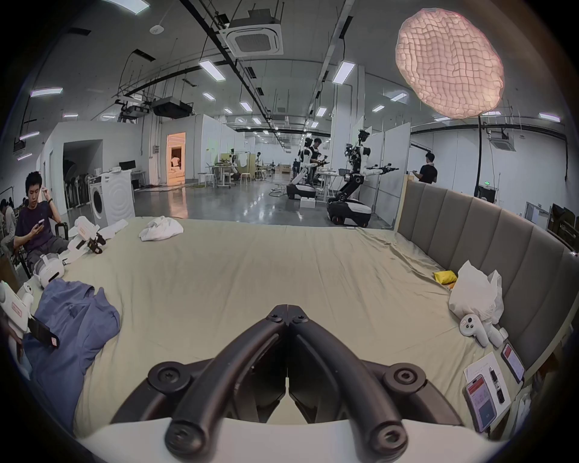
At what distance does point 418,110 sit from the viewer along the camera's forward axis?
4.576 m

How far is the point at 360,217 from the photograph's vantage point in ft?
8.068

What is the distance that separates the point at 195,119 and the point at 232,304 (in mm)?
7645

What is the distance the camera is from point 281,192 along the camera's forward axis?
4.752 meters

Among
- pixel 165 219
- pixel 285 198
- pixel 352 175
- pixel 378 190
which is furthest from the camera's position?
pixel 285 198

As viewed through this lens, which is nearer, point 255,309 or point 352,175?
point 255,309

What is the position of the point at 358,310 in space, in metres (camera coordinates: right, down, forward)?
(0.180, 0.206, 0.398)

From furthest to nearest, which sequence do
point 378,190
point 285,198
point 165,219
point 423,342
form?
point 285,198 > point 378,190 > point 165,219 > point 423,342

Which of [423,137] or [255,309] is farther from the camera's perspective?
[423,137]

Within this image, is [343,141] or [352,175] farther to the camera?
[343,141]

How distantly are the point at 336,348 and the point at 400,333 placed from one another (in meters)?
0.403

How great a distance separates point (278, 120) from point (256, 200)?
4.611 meters

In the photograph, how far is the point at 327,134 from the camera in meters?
6.040

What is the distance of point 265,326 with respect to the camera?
81 millimetres

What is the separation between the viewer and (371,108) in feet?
16.597

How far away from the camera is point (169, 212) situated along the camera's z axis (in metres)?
2.902

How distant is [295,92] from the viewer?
211.40 inches

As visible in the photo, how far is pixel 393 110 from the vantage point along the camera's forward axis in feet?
16.399

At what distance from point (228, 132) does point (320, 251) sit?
7363 mm

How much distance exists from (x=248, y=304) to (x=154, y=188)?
7036mm

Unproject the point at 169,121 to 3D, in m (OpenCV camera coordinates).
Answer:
(-5.058, -4.639, 4.986)

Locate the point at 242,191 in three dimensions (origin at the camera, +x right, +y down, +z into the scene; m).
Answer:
(-1.404, -1.173, 4.826)

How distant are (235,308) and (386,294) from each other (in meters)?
0.434
